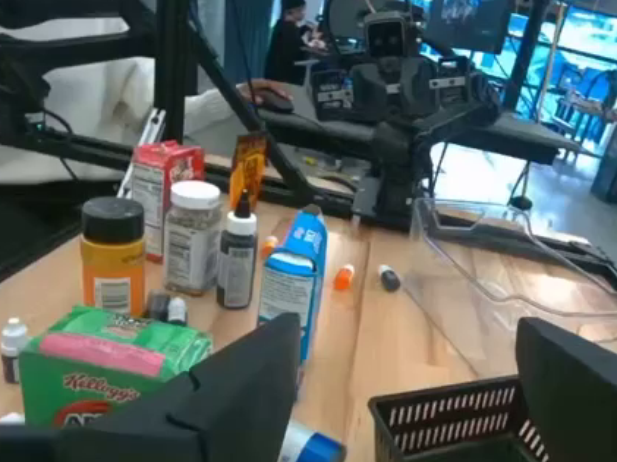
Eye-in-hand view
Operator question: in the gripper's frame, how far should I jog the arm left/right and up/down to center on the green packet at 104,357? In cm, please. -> Go 13.0cm left and 6.3cm down.
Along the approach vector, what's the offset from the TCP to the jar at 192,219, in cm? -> 31.7cm forward.
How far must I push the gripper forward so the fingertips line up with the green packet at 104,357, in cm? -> 8.5cm in the pointing direction.
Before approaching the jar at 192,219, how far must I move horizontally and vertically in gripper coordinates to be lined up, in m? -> Go 0.174m left and 0.069m down.
